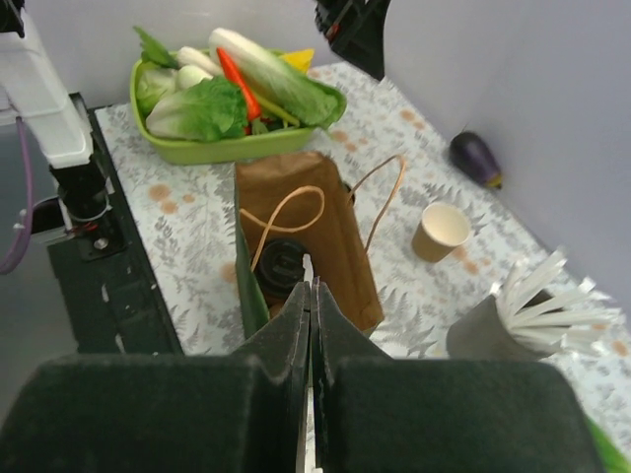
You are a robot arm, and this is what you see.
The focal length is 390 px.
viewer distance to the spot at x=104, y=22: 720 millimeters.
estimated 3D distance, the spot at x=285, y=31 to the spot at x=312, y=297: 957 millimeters.
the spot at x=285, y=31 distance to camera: 925 millimeters.
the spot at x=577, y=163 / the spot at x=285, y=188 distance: 567 millimeters.
